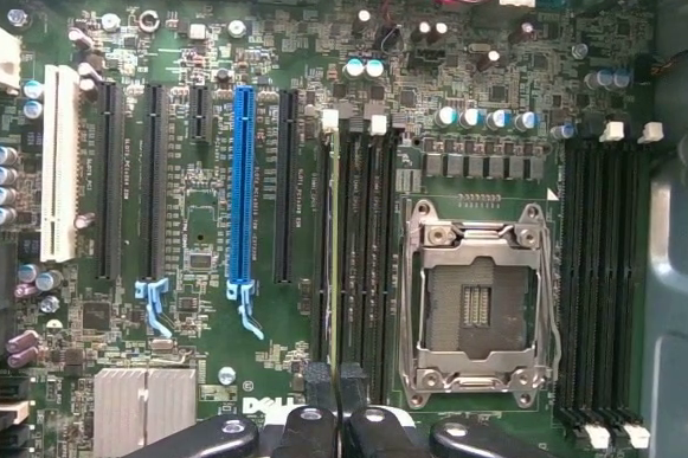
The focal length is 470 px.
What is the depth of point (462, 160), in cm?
22.4
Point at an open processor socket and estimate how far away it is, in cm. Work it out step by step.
Location: (478, 305)
Opposite edges: (479, 221), (479, 392)
Size in pixels = 392 - 221 = 171 px
Real size: about 8.4 cm
Distance from the camera = focal length * real size / size in pixels = 470 * 8.4 / 171 = 23.1 cm
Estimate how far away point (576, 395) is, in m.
0.232
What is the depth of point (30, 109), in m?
0.207
